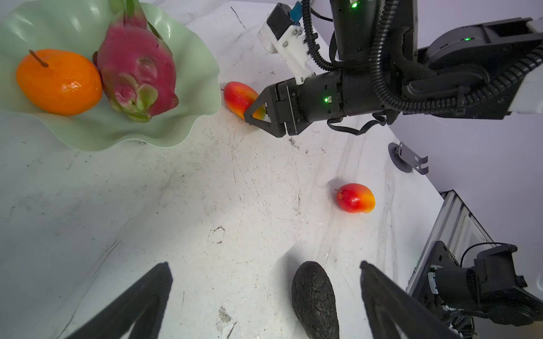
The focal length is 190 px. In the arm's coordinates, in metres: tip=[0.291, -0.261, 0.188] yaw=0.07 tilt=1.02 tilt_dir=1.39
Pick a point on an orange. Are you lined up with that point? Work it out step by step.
Orange: pixel (61, 86)
Spot straight below the gripper: (211, 278)
Error right in the picture ≈ -0.173 m
Error up in the picture ≈ 0.149 m
Picture right, in the arm's axes = (cos(yaw), sin(yaw)) = (cos(0.07), sin(0.07)) = (0.998, 0.070)
Picture up, in the arm's axes = (-sin(yaw), cos(yaw)) = (-0.070, 0.998)
Move = error right · picture right + error up · picture up = -0.173 · (0.998, 0.070) + 0.149 · (-0.070, 0.998) = (-0.183, 0.137) m
New position = tip + move = (0.291, -0.261) + (-0.183, 0.137) = (0.108, -0.124) m
Distance to move = √((-0.183)² + 0.137²) = 0.229 m
Lined up (within 0.02 m)? 0.229 ≥ 0.02, so no
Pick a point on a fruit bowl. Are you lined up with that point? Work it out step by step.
Fruit bowl: pixel (66, 25)
Spot straight below the gripper: (211, 278)
Error right in the picture ≈ -0.219 m
Error up in the picture ≈ 0.258 m
Picture right, in the arm's axes = (cos(yaw), sin(yaw)) = (cos(0.07), sin(0.07)) = (0.998, 0.070)
Picture up, in the arm's axes = (-sin(yaw), cos(yaw)) = (-0.070, 0.998)
Move = error right · picture right + error up · picture up = -0.219 · (0.998, 0.070) + 0.258 · (-0.070, 0.998) = (-0.237, 0.242) m
New position = tip + move = (0.291, -0.261) + (-0.237, 0.242) = (0.054, -0.019) m
Distance to move = √((-0.237)² + 0.242²) = 0.339 m
Lined up (within 0.02 m)? 0.339 ≥ 0.02, so no
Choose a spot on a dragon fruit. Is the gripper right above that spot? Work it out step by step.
Dragon fruit: pixel (133, 59)
Spot straight below the gripper: (211, 278)
Error right in the picture ≈ -0.125 m
Error up in the picture ≈ 0.194 m
Picture right, in the arm's axes = (cos(yaw), sin(yaw)) = (cos(0.07), sin(0.07)) = (0.998, 0.070)
Picture up, in the arm's axes = (-sin(yaw), cos(yaw)) = (-0.070, 0.998)
Move = error right · picture right + error up · picture up = -0.125 · (0.998, 0.070) + 0.194 · (-0.070, 0.998) = (-0.138, 0.185) m
New position = tip + move = (0.291, -0.261) + (-0.138, 0.185) = (0.153, -0.076) m
Distance to move = √((-0.138)² + 0.185²) = 0.231 m
Lined up (within 0.02 m)? 0.231 ≥ 0.02, so no
